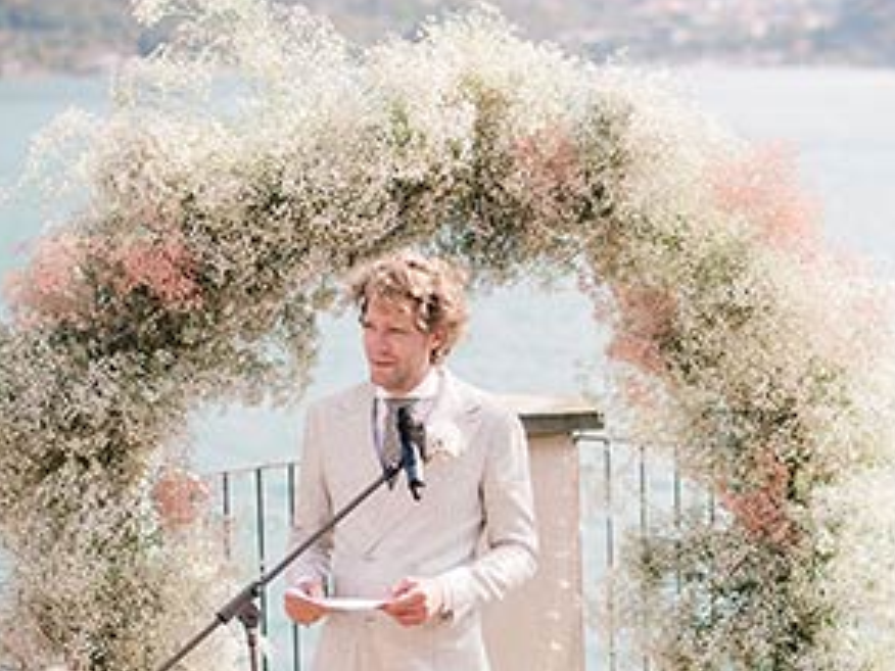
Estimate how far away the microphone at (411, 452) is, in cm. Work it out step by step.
Edge pixels: (407, 405), (418, 500)
Real span across the view: about 20.0 cm
Apparent span = sqrt((418 - 407)^2 + (500 - 405)^2) = 96 px
Focal length: about 2520 px
Distance from the camera = focal length * real span / apparent span = 2520 * 20.0 / 96 = 525.0 cm
